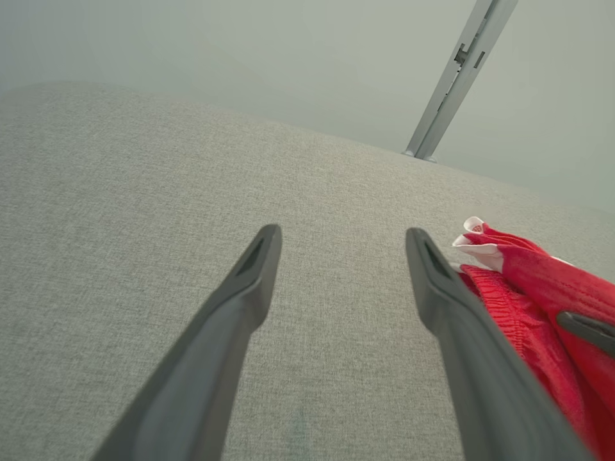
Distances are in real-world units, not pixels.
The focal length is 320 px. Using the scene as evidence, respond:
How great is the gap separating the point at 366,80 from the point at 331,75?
7.3 cm

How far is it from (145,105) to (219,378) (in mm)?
381

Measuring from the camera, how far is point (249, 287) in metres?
0.08

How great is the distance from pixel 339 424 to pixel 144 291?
0.14 m

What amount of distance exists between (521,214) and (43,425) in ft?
1.54

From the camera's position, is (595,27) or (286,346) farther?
(595,27)

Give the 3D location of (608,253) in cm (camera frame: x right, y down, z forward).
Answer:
(38.9, 3.1, 36.5)

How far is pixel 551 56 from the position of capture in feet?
1.90

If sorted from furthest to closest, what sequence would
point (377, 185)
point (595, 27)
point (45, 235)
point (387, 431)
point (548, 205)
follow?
point (595, 27) → point (548, 205) → point (377, 185) → point (45, 235) → point (387, 431)

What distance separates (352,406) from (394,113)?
640 mm

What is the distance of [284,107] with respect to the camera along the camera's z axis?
2.221 ft

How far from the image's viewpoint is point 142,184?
25.7 cm

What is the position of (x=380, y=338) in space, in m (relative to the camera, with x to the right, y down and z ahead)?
(0.048, 0.072, 0.206)

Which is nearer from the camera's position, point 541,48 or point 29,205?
point 29,205

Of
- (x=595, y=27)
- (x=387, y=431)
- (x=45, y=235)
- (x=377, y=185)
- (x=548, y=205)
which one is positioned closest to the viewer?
(x=387, y=431)

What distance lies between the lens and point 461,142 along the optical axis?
0.72m

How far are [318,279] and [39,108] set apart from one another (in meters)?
0.33

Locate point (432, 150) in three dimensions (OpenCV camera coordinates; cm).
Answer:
(30.2, -19.4, 73.3)

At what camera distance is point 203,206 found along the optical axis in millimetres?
254

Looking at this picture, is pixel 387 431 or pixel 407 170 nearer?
pixel 387 431

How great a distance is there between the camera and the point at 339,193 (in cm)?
30.7

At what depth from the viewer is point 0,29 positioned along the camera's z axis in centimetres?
59.1

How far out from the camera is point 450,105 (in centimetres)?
66.0
